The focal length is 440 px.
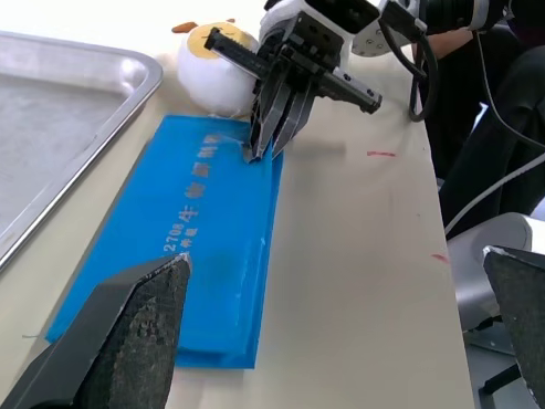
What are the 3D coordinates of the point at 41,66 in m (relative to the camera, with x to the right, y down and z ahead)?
(-0.181, -0.108, 0.355)

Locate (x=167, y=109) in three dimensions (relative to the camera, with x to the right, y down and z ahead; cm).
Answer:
(-7.6, -6.9, 32.7)

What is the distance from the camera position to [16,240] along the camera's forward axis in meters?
0.21

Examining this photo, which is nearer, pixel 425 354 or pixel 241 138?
pixel 425 354

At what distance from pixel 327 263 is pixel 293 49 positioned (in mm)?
125

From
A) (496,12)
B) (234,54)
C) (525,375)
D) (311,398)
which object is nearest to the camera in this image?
(525,375)

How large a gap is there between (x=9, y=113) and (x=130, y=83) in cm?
8.6

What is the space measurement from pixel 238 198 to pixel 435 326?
120mm

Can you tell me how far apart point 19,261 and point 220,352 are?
119 mm

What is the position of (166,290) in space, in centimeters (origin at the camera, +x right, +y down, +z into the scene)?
(-2.1, 1.7, 8.8)

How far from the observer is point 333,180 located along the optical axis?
11.05 inches

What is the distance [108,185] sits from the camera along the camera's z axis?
266 millimetres

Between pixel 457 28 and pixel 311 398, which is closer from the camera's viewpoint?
pixel 311 398

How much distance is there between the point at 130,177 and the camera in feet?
0.83

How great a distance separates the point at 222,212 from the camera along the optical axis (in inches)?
9.12

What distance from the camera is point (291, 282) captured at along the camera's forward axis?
22.0 cm

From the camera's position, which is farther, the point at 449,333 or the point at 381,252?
the point at 381,252

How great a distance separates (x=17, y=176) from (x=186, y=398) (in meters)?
0.18

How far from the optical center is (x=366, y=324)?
0.667ft

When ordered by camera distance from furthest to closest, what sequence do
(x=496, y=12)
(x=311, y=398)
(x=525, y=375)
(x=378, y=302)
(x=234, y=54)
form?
(x=496, y=12)
(x=234, y=54)
(x=378, y=302)
(x=311, y=398)
(x=525, y=375)

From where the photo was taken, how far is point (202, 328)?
0.18m

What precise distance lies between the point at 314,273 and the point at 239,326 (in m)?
0.06

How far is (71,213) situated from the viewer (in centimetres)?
24.7
